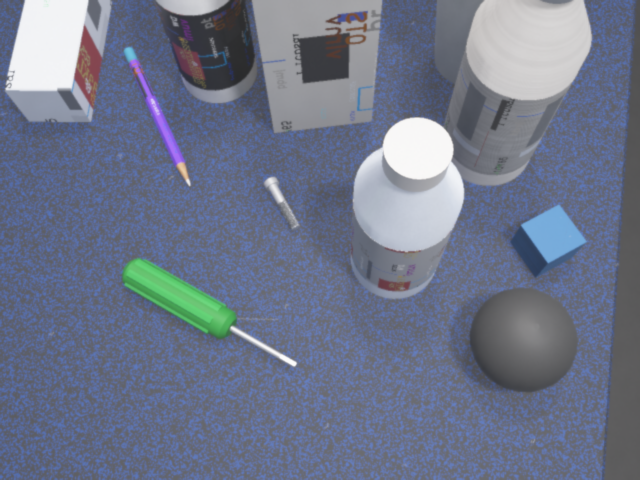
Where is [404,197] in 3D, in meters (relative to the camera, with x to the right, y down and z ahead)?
(0.038, -0.019, 0.307)

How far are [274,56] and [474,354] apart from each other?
199 mm

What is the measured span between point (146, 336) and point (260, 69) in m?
0.20

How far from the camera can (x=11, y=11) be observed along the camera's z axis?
19.70 inches

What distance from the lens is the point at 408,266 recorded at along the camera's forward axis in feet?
1.17

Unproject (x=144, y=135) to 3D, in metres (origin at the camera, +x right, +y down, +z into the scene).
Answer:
(-0.119, -0.071, 0.459)

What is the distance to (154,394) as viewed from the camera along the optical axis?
394mm

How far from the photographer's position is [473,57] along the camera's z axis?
1.142ft

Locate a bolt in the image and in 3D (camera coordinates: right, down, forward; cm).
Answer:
[281,202], at (-2.4, -2.4, 43.0)

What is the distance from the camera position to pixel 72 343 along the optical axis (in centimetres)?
40.7

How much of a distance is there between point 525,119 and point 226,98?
7.99 inches

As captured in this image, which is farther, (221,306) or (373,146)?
(373,146)

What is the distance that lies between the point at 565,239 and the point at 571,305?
0.04m

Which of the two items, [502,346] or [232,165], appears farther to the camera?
[232,165]

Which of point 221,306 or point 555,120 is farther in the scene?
point 555,120

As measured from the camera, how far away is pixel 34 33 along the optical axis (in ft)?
1.46

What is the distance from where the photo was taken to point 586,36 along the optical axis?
12.99 inches

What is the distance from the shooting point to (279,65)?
0.39 m

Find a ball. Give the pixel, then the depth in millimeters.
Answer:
[523, 339], 345 millimeters
